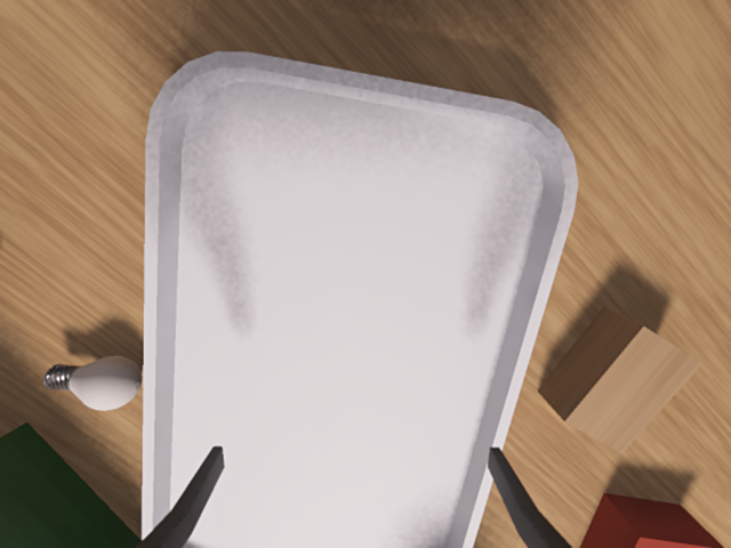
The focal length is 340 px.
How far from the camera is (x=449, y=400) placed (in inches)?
7.17

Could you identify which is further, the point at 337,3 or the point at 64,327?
the point at 64,327

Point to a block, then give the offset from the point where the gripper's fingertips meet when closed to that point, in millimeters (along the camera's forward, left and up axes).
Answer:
(616,379), offset (17, -118, 26)

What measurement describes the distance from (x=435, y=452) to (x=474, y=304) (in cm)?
8.8

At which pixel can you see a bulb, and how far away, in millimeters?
(98, 381), 154 millimeters

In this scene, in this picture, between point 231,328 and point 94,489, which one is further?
point 94,489

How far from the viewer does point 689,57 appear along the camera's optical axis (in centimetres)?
14.8

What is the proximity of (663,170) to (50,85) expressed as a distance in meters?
0.275

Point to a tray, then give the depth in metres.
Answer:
[339,298], 0.167 metres

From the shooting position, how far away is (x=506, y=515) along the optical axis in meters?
0.205

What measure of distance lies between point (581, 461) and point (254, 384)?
0.191 metres

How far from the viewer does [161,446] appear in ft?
0.569

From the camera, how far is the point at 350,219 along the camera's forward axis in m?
0.158

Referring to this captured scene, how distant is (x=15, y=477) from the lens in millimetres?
167

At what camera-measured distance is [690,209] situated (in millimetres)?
163

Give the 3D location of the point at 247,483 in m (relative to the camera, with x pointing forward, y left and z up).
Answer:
(0.192, 0.067, -0.118)

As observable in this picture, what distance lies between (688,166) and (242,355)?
0.232 meters

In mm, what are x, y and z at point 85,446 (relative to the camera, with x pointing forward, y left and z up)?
(188, 155, -96)

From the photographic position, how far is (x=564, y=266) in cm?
16.9
